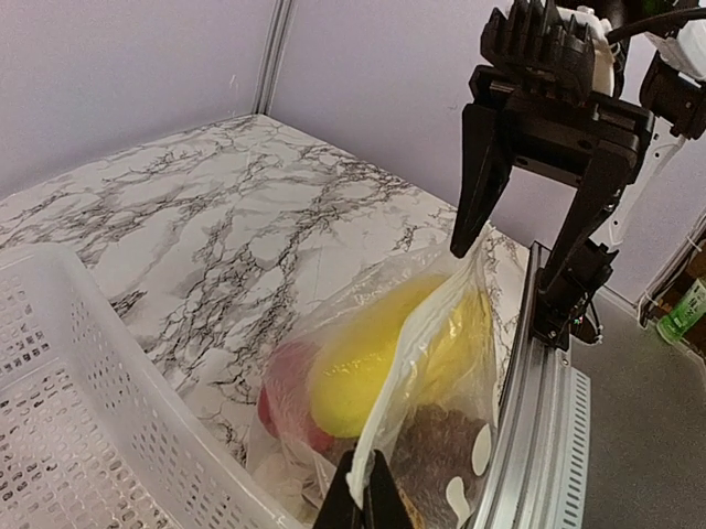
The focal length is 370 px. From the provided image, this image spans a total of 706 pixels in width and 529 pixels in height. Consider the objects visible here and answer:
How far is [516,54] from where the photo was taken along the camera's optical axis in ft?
0.316

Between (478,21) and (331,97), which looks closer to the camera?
(478,21)

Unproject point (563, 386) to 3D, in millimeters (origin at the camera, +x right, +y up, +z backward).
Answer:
(268, -150, -426)

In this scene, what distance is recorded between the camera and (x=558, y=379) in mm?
434

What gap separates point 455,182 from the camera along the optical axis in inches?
29.54

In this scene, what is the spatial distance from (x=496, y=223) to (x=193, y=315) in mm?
632

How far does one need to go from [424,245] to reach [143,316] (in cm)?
41.7

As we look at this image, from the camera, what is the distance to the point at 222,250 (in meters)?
0.440

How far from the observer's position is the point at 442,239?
24.23 inches

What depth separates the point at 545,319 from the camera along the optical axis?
50.7cm

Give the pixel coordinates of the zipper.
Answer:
(425, 342)

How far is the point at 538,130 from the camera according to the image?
0.551ft

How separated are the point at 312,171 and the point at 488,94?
0.521 metres

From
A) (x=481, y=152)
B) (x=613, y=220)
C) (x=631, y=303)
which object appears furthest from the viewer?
(x=631, y=303)

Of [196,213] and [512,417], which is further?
[196,213]

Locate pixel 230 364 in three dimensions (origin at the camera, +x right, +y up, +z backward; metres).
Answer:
(-0.121, -0.086, -0.326)

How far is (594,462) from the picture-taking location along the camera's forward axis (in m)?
0.342

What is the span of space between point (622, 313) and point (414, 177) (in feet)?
1.752
